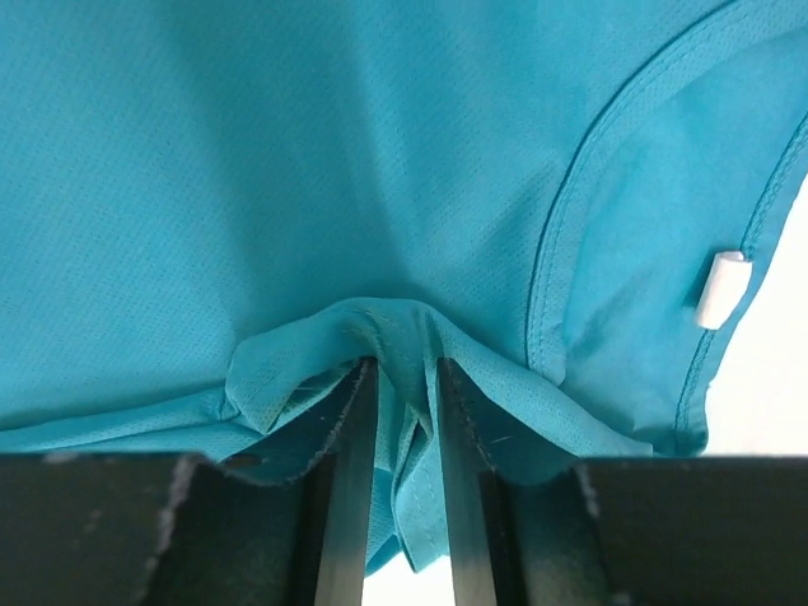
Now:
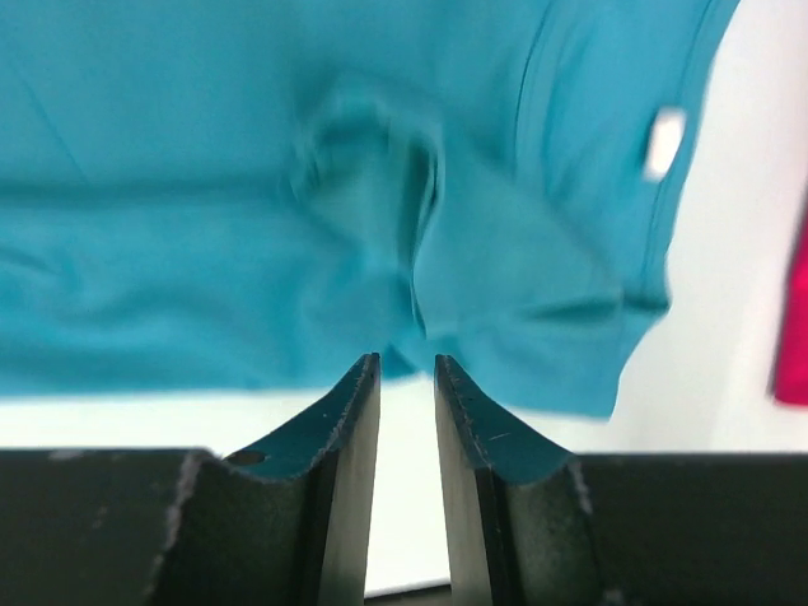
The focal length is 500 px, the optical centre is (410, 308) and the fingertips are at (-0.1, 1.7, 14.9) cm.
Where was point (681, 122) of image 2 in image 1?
[756, 259]
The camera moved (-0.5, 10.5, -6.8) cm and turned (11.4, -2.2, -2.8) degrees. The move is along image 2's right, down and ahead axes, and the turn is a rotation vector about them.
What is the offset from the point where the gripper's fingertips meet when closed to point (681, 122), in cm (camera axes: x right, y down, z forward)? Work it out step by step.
Same point in image 1: (756, 259)
Lens distortion: small
Corrected for the turn = (756, 259) rotated by (-11.4, 2.2, 2.8) degrees = (786, 377)
Parallax in y = 377 - 122 = 255 px
Pixels from centre = 377 - 308 = 69 px
Depth = (focal length * move down - pixels from centre * move ahead) / parallax = (500 * 10.5 - 69 * (-6.8)) / 255 = (5250 - (-469.2)) / 255 = 5719.2 / 255 = 22.4 cm
Right of the camera ≈ 12.3 cm
Down from the camera ≈ -8.4 cm
From the fingertips = (right, down, depth) - fingertips = (12.3, -8.4, 22.4) - (-0.1, 1.7, 14.9) = (12.4, -10.1, 7.5) cm
Would closing now pinch that exact spot? no
